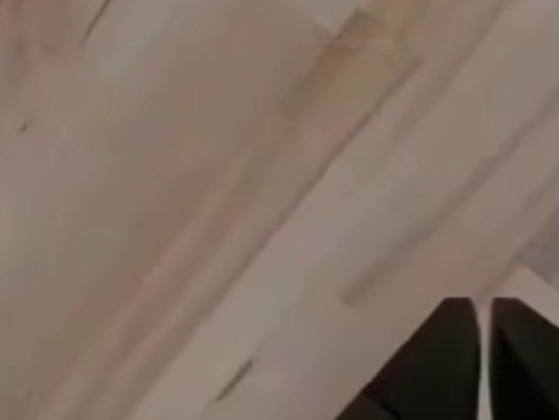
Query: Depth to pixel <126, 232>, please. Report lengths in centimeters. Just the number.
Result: 27.2
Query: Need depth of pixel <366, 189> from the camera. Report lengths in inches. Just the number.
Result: 9.9
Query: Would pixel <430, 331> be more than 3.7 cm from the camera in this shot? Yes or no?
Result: Yes.
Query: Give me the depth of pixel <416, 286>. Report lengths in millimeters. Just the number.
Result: 258
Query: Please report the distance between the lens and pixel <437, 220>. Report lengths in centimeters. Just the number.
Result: 25.0
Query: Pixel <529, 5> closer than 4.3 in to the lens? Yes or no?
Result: No.
